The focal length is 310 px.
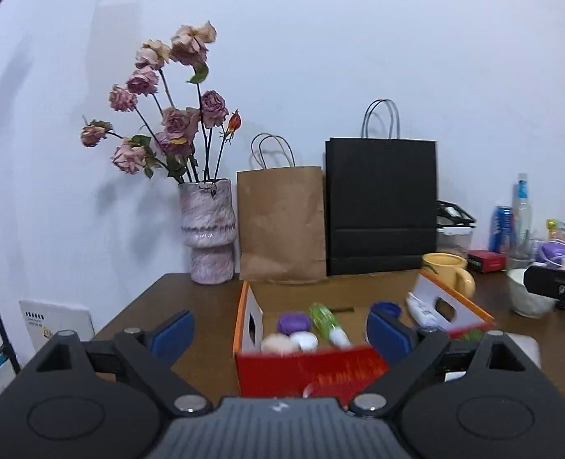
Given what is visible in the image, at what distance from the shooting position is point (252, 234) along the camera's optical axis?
736 millimetres

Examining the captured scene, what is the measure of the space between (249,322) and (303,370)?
5.24 inches

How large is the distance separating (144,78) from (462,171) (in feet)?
2.611

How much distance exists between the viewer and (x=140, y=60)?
504 millimetres

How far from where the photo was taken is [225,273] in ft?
2.355

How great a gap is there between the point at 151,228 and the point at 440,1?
1.089 metres

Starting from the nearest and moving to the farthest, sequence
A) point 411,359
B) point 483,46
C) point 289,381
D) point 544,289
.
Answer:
point 411,359
point 544,289
point 289,381
point 483,46

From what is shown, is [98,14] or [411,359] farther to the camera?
[98,14]

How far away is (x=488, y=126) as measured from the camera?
2.276ft

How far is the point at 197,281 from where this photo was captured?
0.714 metres

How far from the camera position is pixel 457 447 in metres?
0.039

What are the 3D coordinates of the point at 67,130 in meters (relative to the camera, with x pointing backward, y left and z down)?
(-0.762, 0.682, -0.321)

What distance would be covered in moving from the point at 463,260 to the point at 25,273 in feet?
4.617

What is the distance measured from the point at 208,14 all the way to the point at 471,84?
758 mm

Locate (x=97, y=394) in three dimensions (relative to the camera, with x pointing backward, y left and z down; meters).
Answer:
(-0.053, 0.043, 0.037)

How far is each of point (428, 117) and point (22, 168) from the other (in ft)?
4.339

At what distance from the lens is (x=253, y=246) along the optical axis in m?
0.738

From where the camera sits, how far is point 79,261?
2.762 feet

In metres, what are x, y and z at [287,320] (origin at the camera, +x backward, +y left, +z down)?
(-0.473, -0.008, 0.144)

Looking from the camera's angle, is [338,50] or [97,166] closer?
[338,50]

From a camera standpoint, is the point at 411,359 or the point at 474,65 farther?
the point at 474,65

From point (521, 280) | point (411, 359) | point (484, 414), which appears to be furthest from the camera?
point (521, 280)

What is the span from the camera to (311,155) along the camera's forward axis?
29.33 inches
